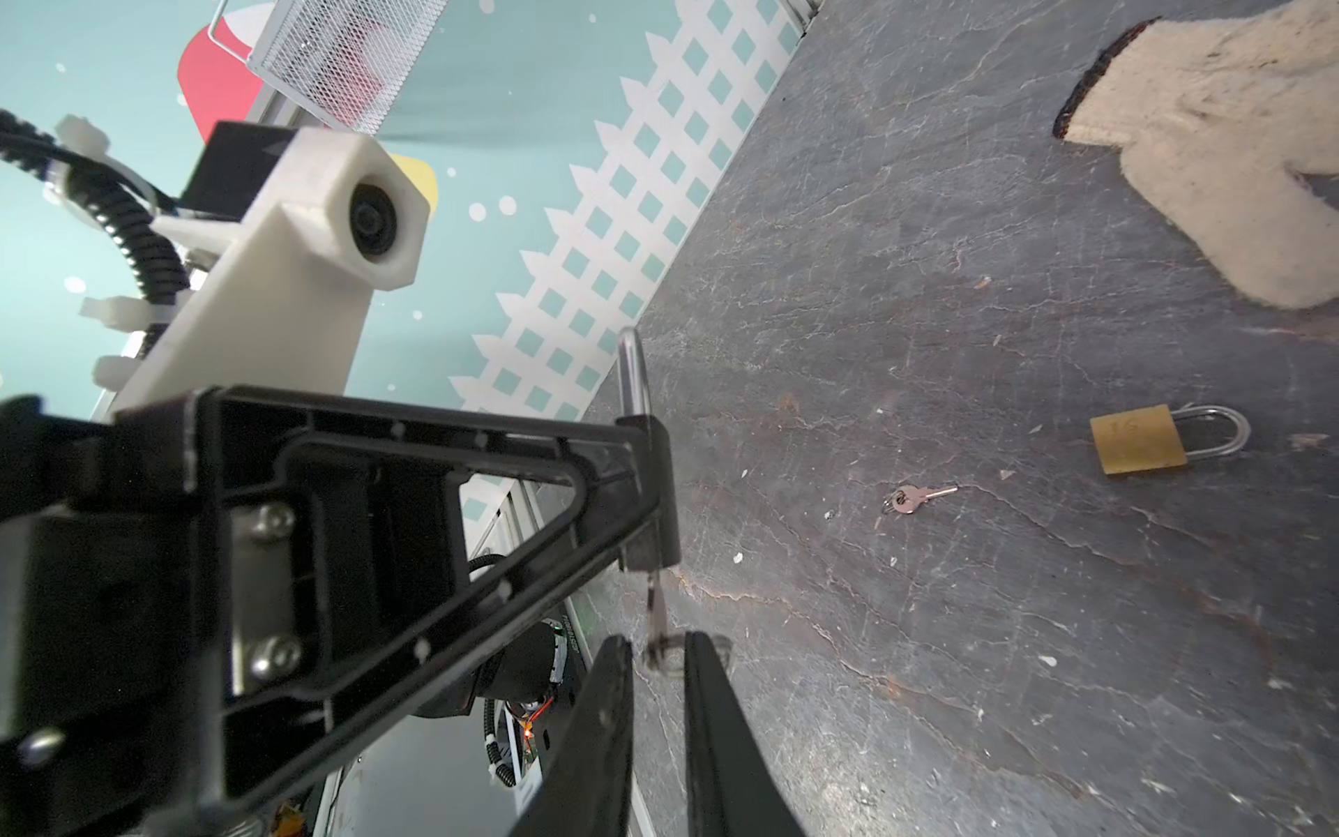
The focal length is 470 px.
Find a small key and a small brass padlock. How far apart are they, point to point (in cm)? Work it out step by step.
Small key: at (904, 501), depth ≈ 25.8 cm
Small brass padlock: at (1137, 437), depth ≈ 18.9 cm
Difference across the image ≈ 6.9 cm
Depth difference = 25.8 − 18.9 = 6.9 cm
Total distance = √(difference across the image² + depth difference²) = √(6.9² + 6.9²) = 9.8 cm
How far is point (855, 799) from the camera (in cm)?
21.9
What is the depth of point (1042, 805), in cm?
17.5
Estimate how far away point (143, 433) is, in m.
0.08
